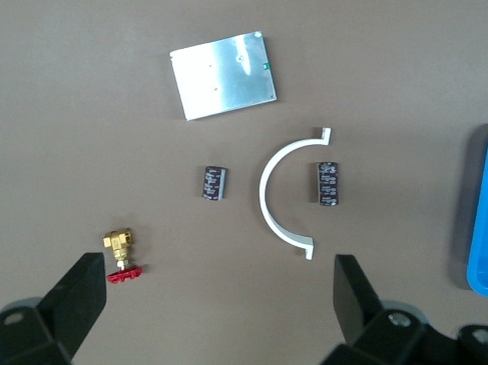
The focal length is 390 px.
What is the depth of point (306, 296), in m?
0.610
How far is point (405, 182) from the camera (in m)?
0.594
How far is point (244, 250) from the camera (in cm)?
60.4
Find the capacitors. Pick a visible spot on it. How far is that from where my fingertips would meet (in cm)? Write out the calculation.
Where the fingertips would meet: pixel (219, 275), depth ~ 16.4 cm
Capacitors: pixel (212, 181), depth ~ 56.6 cm
Ahead = object depth - fingertip depth = 56.6 - 16.4 = 40.2 cm
Right of the fingertips ~ -3.4 cm
Down from the fingertips ~ 1.4 cm
Total distance = sqrt(ahead**2 + right**2 + down**2) = sqrt(40.2**2 + (-3.4)**2 + 1.4**2) = 40.4 cm
